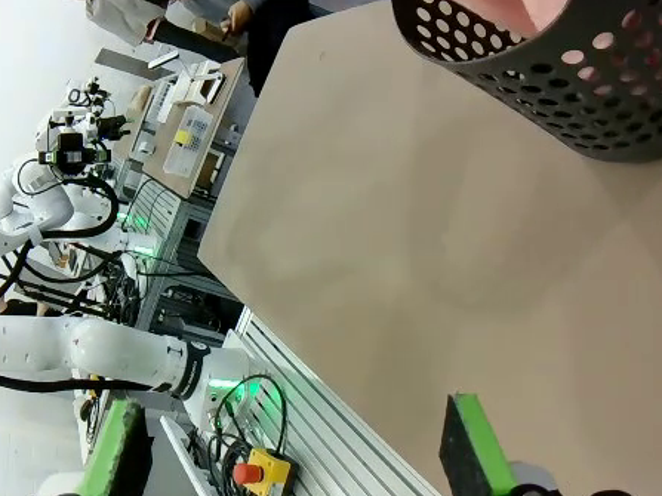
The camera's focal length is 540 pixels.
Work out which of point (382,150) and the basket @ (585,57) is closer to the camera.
the basket @ (585,57)

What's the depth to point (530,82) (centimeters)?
32.4 cm

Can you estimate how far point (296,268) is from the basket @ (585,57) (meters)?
0.609 m

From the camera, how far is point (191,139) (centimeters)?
207.3 cm

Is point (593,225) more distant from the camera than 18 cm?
yes

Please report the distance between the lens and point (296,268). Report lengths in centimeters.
84.3 cm

